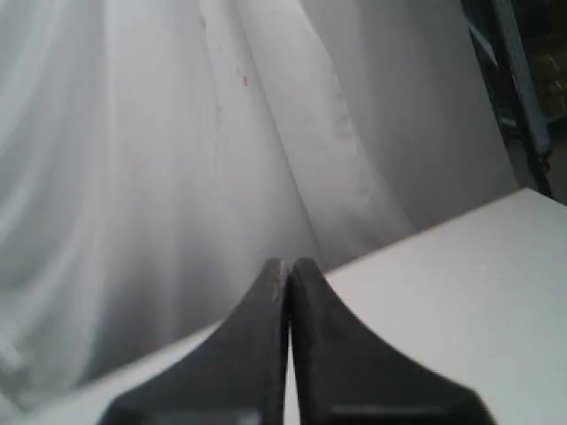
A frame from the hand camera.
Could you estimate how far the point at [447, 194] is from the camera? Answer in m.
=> 0.992
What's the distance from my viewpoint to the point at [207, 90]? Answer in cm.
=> 87.1
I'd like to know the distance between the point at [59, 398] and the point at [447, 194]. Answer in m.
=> 0.840
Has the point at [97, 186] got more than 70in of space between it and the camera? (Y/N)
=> N
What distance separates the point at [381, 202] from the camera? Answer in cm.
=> 92.2
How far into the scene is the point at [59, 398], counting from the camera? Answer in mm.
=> 664
